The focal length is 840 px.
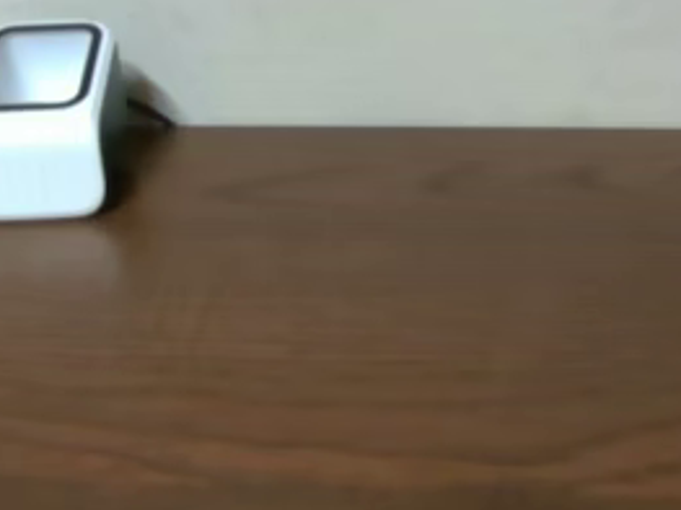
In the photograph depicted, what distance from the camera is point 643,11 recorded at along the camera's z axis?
54.2cm

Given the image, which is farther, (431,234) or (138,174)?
(138,174)

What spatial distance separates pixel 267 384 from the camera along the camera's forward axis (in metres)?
0.37

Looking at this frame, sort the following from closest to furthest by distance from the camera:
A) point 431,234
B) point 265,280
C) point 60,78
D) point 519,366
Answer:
point 519,366
point 265,280
point 431,234
point 60,78

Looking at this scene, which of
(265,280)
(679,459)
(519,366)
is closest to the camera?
(679,459)

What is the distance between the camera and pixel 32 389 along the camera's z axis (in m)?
0.38

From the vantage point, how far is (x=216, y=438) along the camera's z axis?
344mm

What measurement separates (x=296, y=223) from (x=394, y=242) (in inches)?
2.40

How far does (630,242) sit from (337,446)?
8.51 inches

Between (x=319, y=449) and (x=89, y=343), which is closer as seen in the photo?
(x=319, y=449)

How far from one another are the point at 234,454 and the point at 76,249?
19.6 centimetres

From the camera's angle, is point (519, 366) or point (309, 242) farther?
point (309, 242)

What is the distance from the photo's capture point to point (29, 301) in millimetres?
436

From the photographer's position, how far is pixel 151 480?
32.7cm

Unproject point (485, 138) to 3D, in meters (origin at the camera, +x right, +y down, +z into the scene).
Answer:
(0.102, -0.081, 0.582)

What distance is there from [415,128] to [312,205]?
0.13m

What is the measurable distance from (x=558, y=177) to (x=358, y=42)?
0.17 metres

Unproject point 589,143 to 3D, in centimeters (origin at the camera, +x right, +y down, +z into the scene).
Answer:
(17.1, -7.6, 56.6)

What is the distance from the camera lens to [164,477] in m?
0.33

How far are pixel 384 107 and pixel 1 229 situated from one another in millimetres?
264

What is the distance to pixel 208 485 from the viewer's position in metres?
0.32

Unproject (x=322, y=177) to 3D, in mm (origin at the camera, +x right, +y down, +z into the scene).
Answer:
(-11, -50, 541)

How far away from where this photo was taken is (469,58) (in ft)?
1.88
